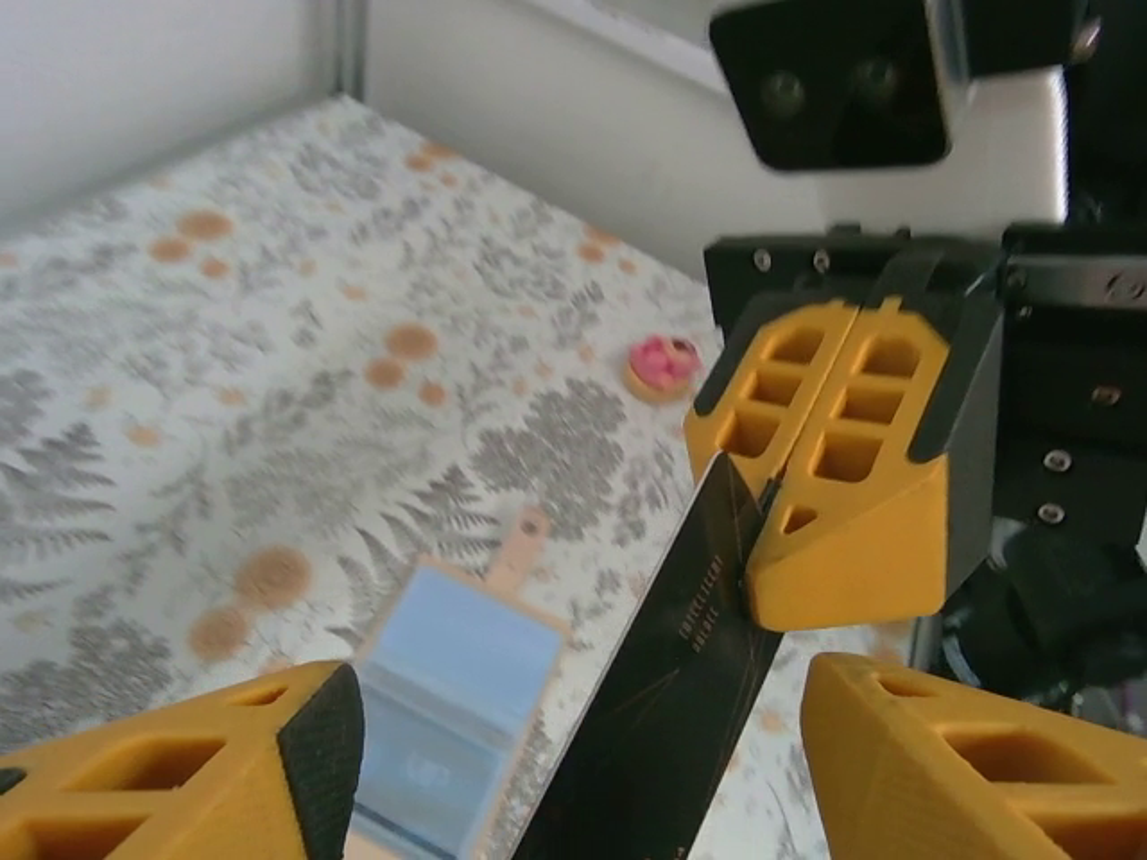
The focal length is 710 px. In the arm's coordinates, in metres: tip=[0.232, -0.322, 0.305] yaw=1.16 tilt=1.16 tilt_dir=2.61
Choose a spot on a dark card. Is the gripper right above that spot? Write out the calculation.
Dark card: at (689, 690)
Spot straight below the gripper: (569, 708)
Offset right in the image ≈ 0.023 m
Offset up in the image ≈ 0.009 m
Image right, in the arm's axes = (cos(yaw), sin(yaw)) = (cos(1.16), sin(1.16)) = (0.399, 0.917)
Image up, in the arm's axes = (-sin(yaw), cos(yaw)) = (-0.917, 0.399)
Move = offset right · image right + offset up · image up = 0.023 · (0.399, 0.917) + 0.009 · (-0.917, 0.399) = (0.001, 0.025) m
Goal = tip + move = (0.232, -0.322) + (0.001, 0.025) = (0.233, -0.297) m
Distance to move = √(0.001² + 0.025²) = 0.025 m
Lined up (within 0.02 m)? 0.025 ≥ 0.02, so no
